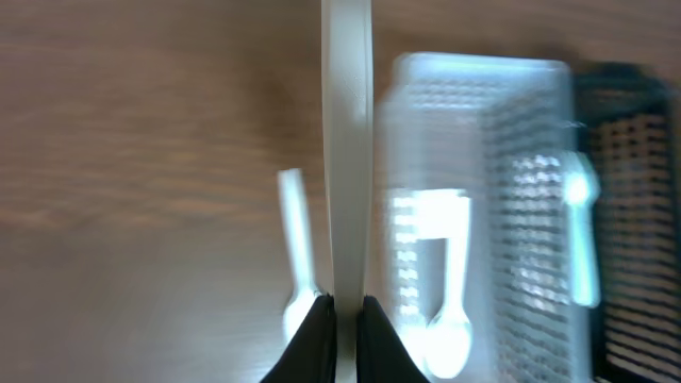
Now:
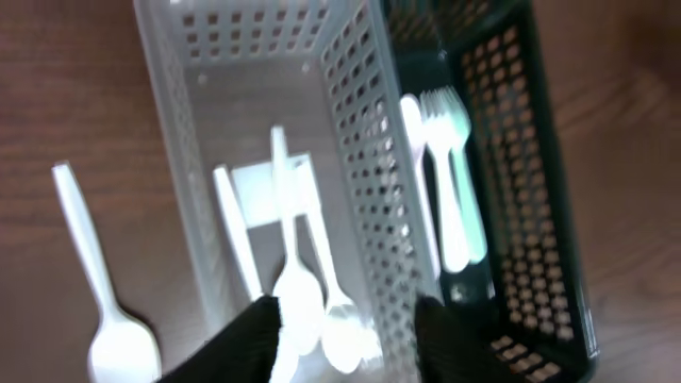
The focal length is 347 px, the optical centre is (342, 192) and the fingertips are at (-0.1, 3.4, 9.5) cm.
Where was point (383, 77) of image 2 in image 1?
[553, 144]
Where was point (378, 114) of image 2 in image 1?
[528, 169]
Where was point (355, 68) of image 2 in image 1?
[521, 131]
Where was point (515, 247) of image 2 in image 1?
[618, 295]
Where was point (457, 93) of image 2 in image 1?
[589, 158]
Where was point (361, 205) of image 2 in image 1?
[495, 237]
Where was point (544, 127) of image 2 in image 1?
[676, 201]
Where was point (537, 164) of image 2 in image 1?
[656, 228]
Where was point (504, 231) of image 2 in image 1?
[609, 280]
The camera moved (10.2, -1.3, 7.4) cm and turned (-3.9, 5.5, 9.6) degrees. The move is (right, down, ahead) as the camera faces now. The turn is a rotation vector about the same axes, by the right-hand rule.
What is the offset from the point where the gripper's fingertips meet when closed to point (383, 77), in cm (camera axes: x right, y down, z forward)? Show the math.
In image 1: (553, 144)
Lens distortion: small
Without the rotation = (553, 144) rotated by (3.9, -5.5, -9.6) degrees = (500, 92)
Shift in x = 500 − 383 = 117 px
Pixels from centre = 500 − 342 = 158 px
Depth = (focal length × move right − pixels from centre × move ahead) / shift = (347 × 10.2 − 158 × 7.4) / 117 = (3539.4 − 1169.2) / 117 = 2370.2 / 117 = 20.3 cm
Right of the camera = (x − centre x) × depth / focal length = (383 − 342) × 20.3 / 347 = 2.4 cm
Down from the camera = (y − centre y) × depth / focal length = (77 − 192) × 20.3 / 347 = -6.7 cm
From the fingertips = (right, down, depth) − fingertips = (2.4, -6.7, 20.3) − (-0.1, 3.4, 9.5) = (2.5, -10.1, 10.8) cm
Is that point where the fingertips would close? no
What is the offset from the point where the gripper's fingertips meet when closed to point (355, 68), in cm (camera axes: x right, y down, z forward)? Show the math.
In image 1: (521, 131)
Lens distortion: small
Without the rotation = (521, 131) rotated by (3.9, -5.5, -9.6) degrees = (469, 84)
Shift in x = 469 − 355 = 114 px
Pixels from centre = 469 − 342 = 127 px
Depth = (focal length × move right − pixels from centre × move ahead) / shift = (347 × 10.2 − 127 × 7.4) / 114 = (3539.4 − 939.8) / 114 = 2599.6 / 114 = 22.8 cm
Right of the camera = (x − centre x) × depth / focal length = (355 − 342) × 22.8 / 347 = 0.9 cm
Down from the camera = (y − centre y) × depth / focal length = (68 − 192) × 22.8 / 347 = -8.1 cm
From the fingertips = (right, down, depth) − fingertips = (0.9, -8.1, 22.8) − (-0.1, 3.4, 9.5) = (1.0, -11.5, 13.3) cm
Is that point where the fingertips would close? no
